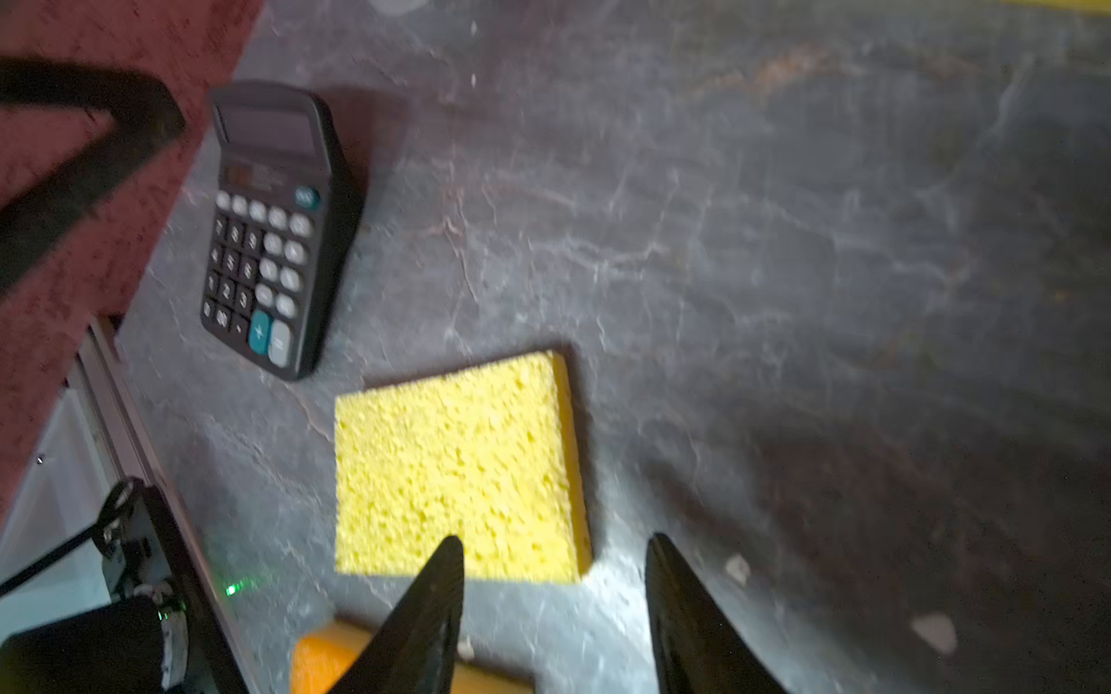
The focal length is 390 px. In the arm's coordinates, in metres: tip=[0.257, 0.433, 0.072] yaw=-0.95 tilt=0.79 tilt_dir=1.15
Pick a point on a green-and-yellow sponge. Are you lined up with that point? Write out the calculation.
Green-and-yellow sponge: pixel (457, 451)
Going straight down, the gripper lands at: (615, 509)
Gap right in the image: about -0.061 m
Gap up in the image: about 0.019 m
Image right, in the arm's axes = (cos(yaw), sin(yaw)) = (cos(-0.95), sin(-0.95)) = (0.582, -0.813)
Image up, in the arm's axes = (-sin(yaw), cos(yaw)) = (0.813, 0.582)
Move = gap right * image right + gap up * image up = -0.061 * (0.582, -0.813) + 0.019 * (0.813, 0.582) = (-0.020, 0.061) m
New position = tip + move = (0.257, 0.433) + (-0.020, 0.061) = (0.237, 0.494) m
Distance to move = sqrt((-0.020)^2 + 0.061^2) = 0.064 m
Lined up (within 0.02 m)? 0.064 >= 0.02, so no
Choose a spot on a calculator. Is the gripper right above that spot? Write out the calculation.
Calculator: pixel (287, 198)
Going straight down, the gripper lands at: (615, 509)
Gap right in the image: about -0.172 m
Gap up in the image: about 0.146 m
Image right, in the arm's axes = (cos(yaw), sin(yaw)) = (cos(-0.95), sin(-0.95)) = (0.582, -0.813)
Image up, in the arm's axes = (-sin(yaw), cos(yaw)) = (0.813, 0.582)
Move = gap right * image right + gap up * image up = -0.172 * (0.582, -0.813) + 0.146 * (0.813, 0.582) = (0.019, 0.225) m
New position = tip + move = (0.257, 0.433) + (0.019, 0.225) = (0.276, 0.658) m
Distance to move = sqrt(0.019^2 + 0.225^2) = 0.226 m
Lined up (within 0.02 m)? 0.226 >= 0.02, so no
